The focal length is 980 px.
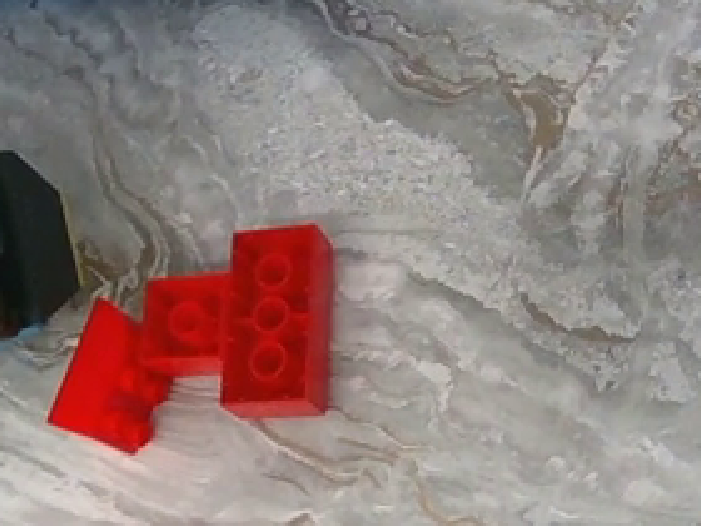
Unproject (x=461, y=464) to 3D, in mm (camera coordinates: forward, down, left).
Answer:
(315, 66, -36)

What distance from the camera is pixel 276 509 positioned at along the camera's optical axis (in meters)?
0.328

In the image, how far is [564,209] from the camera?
1.117ft

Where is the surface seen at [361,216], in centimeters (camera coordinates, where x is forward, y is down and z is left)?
(36.3, -1.7, -0.4)

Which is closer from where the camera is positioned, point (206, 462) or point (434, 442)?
point (434, 442)

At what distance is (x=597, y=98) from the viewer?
353 mm

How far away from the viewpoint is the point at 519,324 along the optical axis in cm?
32.8

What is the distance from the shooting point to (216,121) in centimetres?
40.0

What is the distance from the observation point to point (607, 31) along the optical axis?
363 millimetres

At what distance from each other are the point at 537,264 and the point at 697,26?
105mm

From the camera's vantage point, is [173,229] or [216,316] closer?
[216,316]

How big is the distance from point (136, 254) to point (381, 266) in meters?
0.101

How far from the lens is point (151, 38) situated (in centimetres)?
42.8

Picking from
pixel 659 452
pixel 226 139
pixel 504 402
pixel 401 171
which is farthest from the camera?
pixel 226 139

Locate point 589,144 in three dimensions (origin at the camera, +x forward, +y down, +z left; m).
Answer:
(0.347, -0.042, -0.084)

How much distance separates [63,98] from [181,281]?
0.130 metres

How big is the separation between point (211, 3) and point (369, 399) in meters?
0.193

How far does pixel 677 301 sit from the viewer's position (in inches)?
12.43

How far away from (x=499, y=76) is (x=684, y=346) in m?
0.124

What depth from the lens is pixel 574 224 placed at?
13.27 inches

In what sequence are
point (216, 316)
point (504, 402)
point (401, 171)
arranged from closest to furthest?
point (504, 402)
point (216, 316)
point (401, 171)

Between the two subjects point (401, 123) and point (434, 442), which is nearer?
point (434, 442)
